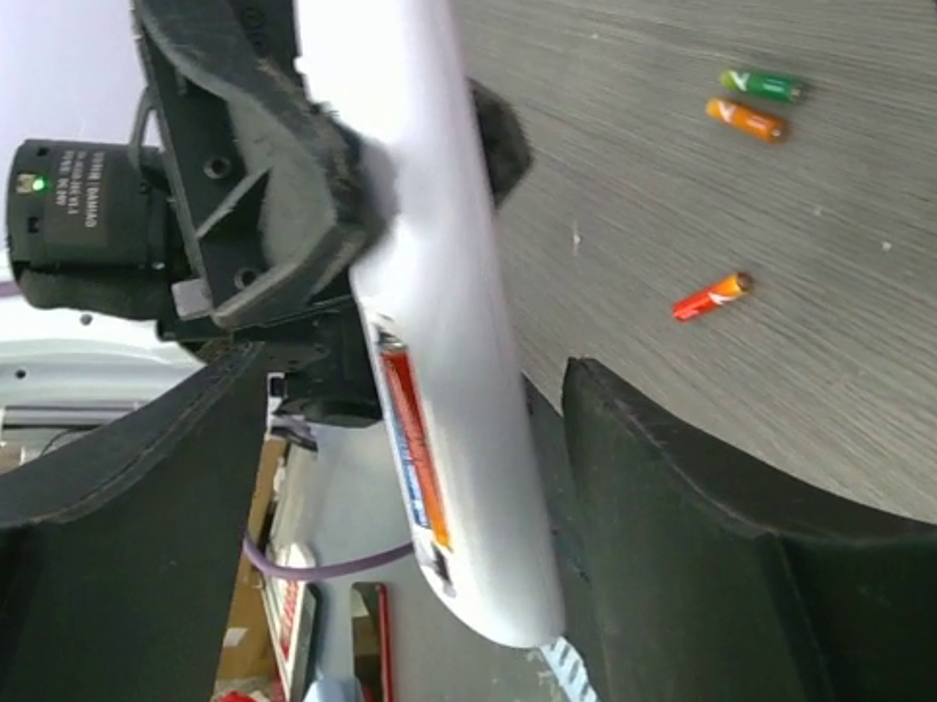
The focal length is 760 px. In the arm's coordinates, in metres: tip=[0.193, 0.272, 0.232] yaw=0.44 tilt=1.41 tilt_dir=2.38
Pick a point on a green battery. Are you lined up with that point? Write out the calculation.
Green battery: pixel (767, 86)
Where the gripper would land if it went straight down: (413, 362)
Error right in the picture ≈ -0.068 m, after correcting for the viewing angle (in raw pixels, the point is right of the landing spot)
Error up in the picture ≈ 0.150 m
Picture right, in the arm's axes = (cos(yaw), sin(yaw)) = (cos(0.44), sin(0.44)) = (0.905, 0.426)
Picture up, in the arm's axes = (-sin(yaw), cos(yaw)) = (-0.426, 0.905)
Move = error right * picture right + error up * picture up = -0.068 * (0.905, 0.426) + 0.150 * (-0.426, 0.905) = (-0.125, 0.107) m
Target = tip + move = (0.193, 0.272) + (-0.125, 0.107) = (0.068, 0.379) m
Distance to move = sqrt((-0.125)^2 + 0.107^2) = 0.165 m
Lined up (within 0.02 m)? 0.165 >= 0.02, so no
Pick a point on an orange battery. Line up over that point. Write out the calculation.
Orange battery: pixel (767, 127)
Where the gripper would land if it went straight down: (413, 362)
Error right in the picture ≈ -0.071 m, after correcting for the viewing angle (in raw pixels, the point is right of the landing spot)
Error up in the picture ≈ 0.132 m
Picture right, in the arm's axes = (cos(yaw), sin(yaw)) = (cos(0.44), sin(0.44)) = (0.905, 0.426)
Picture up, in the arm's axes = (-sin(yaw), cos(yaw)) = (-0.426, 0.905)
Move = error right * picture right + error up * picture up = -0.071 * (0.905, 0.426) + 0.132 * (-0.426, 0.905) = (-0.120, 0.089) m
Target = tip + move = (0.193, 0.272) + (-0.120, 0.089) = (0.073, 0.361) m
Distance to move = sqrt((-0.120)^2 + 0.089^2) = 0.149 m
Already lined up (within 0.02 m)? 0.149 >= 0.02, so no
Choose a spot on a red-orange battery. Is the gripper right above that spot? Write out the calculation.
Red-orange battery: pixel (732, 286)
Where the gripper would land if it went straight down: (413, 362)
Error right in the picture ≈ -0.103 m, after correcting for the viewing angle (in raw pixels, the point is right of the landing spot)
Error up in the picture ≈ 0.068 m
Picture right, in the arm's axes = (cos(yaw), sin(yaw)) = (cos(0.44), sin(0.44)) = (0.905, 0.426)
Picture up, in the arm's axes = (-sin(yaw), cos(yaw)) = (-0.426, 0.905)
Move = error right * picture right + error up * picture up = -0.103 * (0.905, 0.426) + 0.068 * (-0.426, 0.905) = (-0.122, 0.018) m
Target = tip + move = (0.193, 0.272) + (-0.122, 0.018) = (0.071, 0.290) m
Distance to move = sqrt((-0.122)^2 + 0.018^2) = 0.123 m
Lined up (within 0.02 m)? 0.123 >= 0.02, so no
